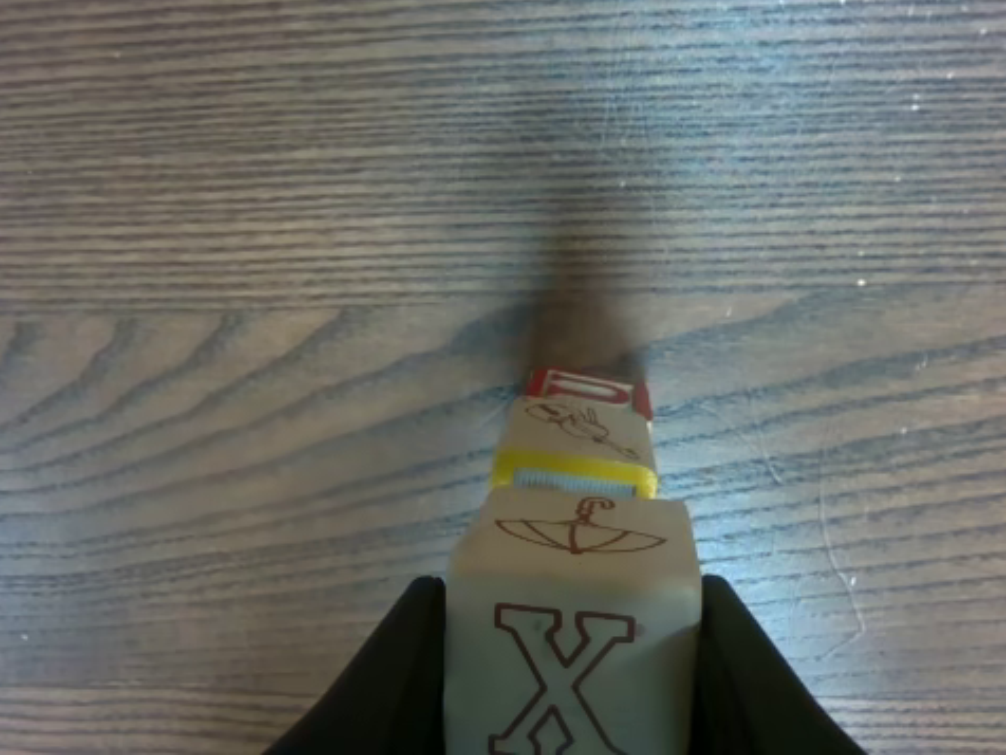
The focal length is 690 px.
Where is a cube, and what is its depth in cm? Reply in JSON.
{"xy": [573, 597], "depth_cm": 8.0}
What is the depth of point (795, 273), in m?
0.17
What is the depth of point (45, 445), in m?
0.20
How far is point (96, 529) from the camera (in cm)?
20.5
